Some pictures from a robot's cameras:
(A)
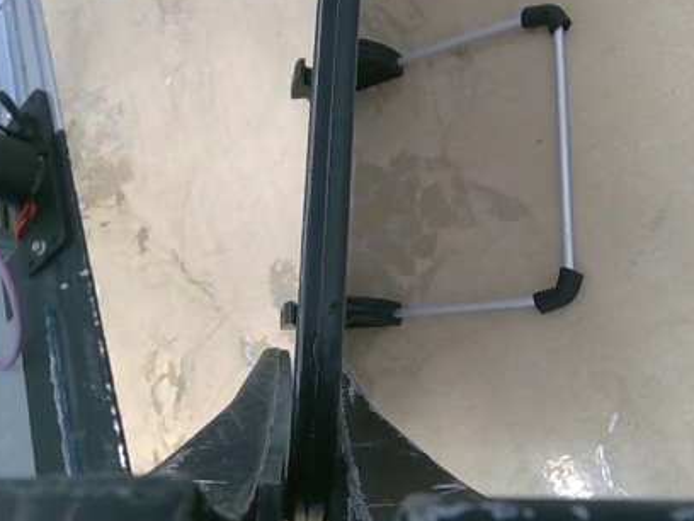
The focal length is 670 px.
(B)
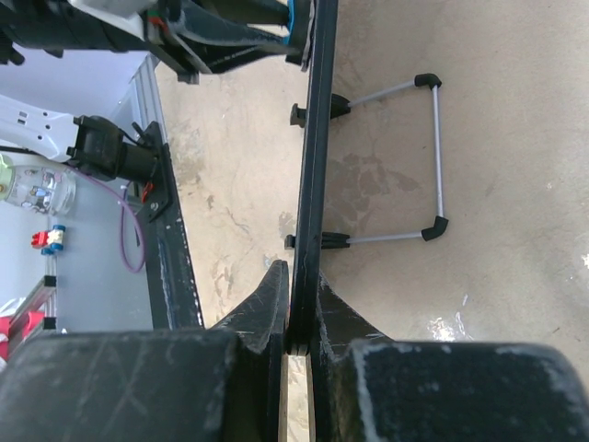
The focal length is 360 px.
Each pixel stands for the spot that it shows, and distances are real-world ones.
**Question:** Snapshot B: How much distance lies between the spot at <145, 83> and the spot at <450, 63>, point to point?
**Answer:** 25.8 inches

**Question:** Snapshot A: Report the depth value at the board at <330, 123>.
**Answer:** 3.8 inches

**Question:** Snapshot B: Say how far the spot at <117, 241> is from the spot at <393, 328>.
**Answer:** 23.2 inches

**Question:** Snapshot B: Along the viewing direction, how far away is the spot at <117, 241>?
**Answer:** 27.8 inches

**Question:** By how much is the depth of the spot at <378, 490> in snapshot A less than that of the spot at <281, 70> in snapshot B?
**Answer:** 16.3 inches

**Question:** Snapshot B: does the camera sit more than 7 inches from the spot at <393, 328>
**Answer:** Yes

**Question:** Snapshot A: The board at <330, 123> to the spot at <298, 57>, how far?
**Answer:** 15.3 inches

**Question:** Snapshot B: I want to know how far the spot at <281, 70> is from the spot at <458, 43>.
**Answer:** 9.4 inches

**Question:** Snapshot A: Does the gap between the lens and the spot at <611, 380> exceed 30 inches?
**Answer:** No

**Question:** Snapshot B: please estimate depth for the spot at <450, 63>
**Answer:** 13.1 inches

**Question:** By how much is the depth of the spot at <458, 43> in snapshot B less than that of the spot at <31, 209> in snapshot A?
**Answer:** 11.8 inches

